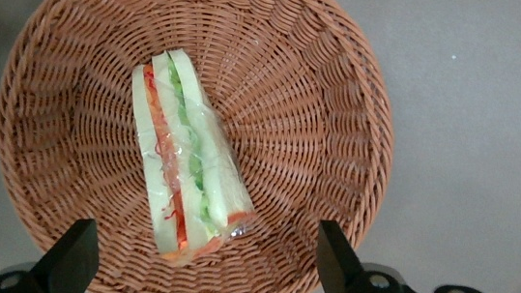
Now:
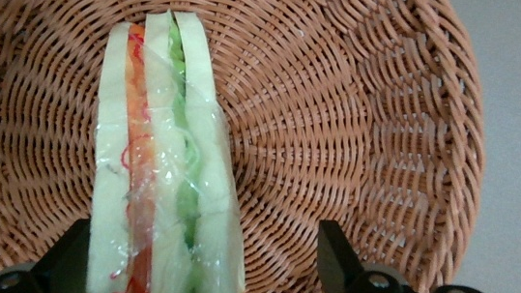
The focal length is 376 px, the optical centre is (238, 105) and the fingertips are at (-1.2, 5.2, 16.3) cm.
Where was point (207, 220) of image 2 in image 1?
[207, 172]
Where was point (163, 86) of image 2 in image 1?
[170, 102]
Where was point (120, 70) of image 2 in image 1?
[143, 98]
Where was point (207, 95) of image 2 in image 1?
[197, 101]
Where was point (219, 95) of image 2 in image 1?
[212, 96]
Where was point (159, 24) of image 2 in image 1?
[161, 62]
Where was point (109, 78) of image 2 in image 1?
[138, 105]
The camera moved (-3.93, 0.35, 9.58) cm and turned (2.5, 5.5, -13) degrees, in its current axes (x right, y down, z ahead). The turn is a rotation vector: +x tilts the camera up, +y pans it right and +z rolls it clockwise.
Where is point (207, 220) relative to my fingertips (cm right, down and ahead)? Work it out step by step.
Same point in image 1: (207, 172)
Lens distortion: small
Without the rotation = (207, 172) rotated by (-2.5, -5.5, 13) degrees = (154, 177)
Shift in x = 154 - 207 = -53 px
Pixels from centre = 154 - 238 = -84 px
Depth = (focal length * move right - pixels from centre * move ahead) / shift = (376 * (-3.93) - (-84) * 9.58) / (-53) = (-1477.68 - (-804.72)) / (-53) = -672.96 / (-53) = 12.7 cm
Right of the camera = (x - centre x) * depth / focal length = (207 - 238) * 12.7 / 376 = -1.0 cm
Down from the camera = (y - centre y) * depth / focal length = (220 - 105) * 12.7 / 376 = 3.9 cm
From the fingertips = (right, down, depth) - fingertips = (-1.0, 3.9, 12.7) - (-1.2, 5.2, 16.3) = (0.2, -1.3, -3.6) cm
Would the fingertips close on that exact spot? no
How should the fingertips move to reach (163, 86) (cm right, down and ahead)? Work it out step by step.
Same point in image 1: (170, 102)
Lens distortion: small
Without the rotation = (170, 102) rotated by (-2.5, -5.5, 13) degrees = (133, 99)
Shift in x = 133 - 163 = -30 px
Pixels from centre = 133 - 238 = -105 px
Depth = (focal length * move right - pixels from centre * move ahead) / shift = (376 * (-3.93) - (-105) * 9.58) / (-30) = (-1477.68 - (-1005.9)) / (-30) = -471.78 / (-30) = 15.7 cm
Right of the camera = (x - centre x) * depth / focal length = (163 - 238) * 15.7 / 376 = -3.1 cm
Down from the camera = (y - centre y) * depth / focal length = (86 - 105) * 15.7 / 376 = -0.8 cm
From the fingertips = (right, down, depth) - fingertips = (-3.1, -0.8, 15.7) - (-1.2, 5.2, 16.3) = (-1.9, -6.0, -0.6) cm
Would the fingertips close on that exact spot? no
